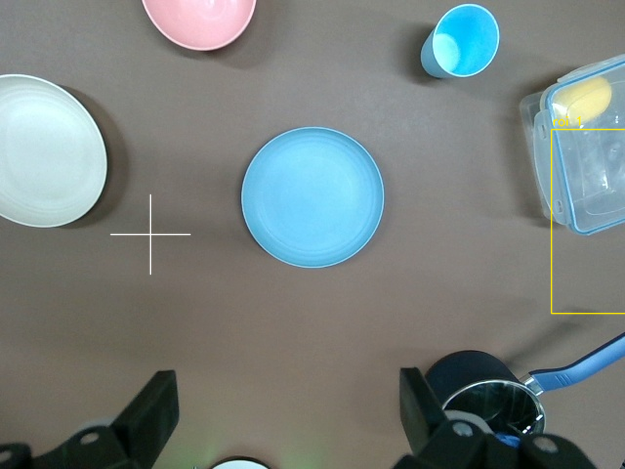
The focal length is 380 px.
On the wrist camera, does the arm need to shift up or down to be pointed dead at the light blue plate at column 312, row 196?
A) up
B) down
A) up
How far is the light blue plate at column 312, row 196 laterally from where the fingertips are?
1.2 centimeters right.
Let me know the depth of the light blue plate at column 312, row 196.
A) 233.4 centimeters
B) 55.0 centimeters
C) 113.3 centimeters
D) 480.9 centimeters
B) 55.0 centimeters
